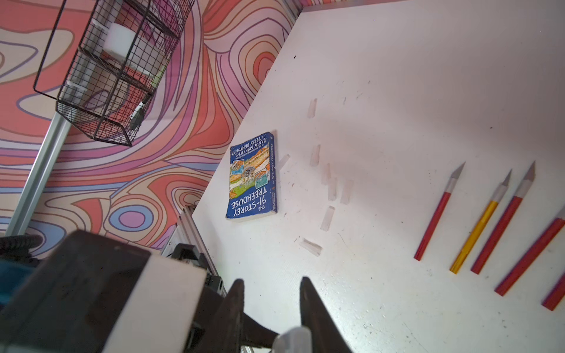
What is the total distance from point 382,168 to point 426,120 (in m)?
0.094

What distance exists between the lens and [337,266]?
0.338 m

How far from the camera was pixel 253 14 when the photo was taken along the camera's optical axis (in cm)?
59.8

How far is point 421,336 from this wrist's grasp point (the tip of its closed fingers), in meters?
0.280

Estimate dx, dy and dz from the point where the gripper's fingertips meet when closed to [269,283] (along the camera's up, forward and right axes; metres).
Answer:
(-0.158, 0.318, -0.007)

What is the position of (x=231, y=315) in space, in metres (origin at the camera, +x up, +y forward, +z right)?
(-0.045, 0.069, -0.014)

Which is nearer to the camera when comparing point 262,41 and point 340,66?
point 340,66

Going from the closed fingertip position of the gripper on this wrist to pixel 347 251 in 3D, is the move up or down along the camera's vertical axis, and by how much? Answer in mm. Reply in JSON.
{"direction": "down", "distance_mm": 68}

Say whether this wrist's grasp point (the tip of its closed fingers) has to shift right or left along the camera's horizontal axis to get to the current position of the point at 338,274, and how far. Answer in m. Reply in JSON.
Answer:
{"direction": "right", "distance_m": 0.110}

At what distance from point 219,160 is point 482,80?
2.227 feet

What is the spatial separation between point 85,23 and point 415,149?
0.674 m

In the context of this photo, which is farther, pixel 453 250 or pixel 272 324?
pixel 272 324

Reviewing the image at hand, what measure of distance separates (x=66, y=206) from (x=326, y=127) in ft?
2.305

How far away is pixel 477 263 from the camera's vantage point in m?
0.235

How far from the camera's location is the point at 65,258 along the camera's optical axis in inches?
2.38

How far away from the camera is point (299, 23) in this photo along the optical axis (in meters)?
0.604

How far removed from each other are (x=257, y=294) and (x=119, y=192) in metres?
0.496

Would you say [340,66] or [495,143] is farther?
[340,66]

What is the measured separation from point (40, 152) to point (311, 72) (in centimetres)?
65.4

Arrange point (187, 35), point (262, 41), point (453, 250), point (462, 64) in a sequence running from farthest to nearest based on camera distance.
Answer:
point (262, 41) > point (187, 35) > point (462, 64) > point (453, 250)

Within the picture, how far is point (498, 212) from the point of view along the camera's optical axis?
0.237 metres

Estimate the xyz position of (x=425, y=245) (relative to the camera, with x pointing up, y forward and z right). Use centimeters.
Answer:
(-8.9, 27.1, 21.1)

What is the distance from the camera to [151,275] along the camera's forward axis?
0.069 meters

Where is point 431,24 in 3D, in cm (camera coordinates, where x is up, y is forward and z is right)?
(25.2, 35.2, 28.4)

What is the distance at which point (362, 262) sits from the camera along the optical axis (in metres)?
0.315

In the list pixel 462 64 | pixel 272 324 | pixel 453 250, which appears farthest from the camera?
pixel 272 324

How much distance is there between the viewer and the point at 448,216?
265 mm
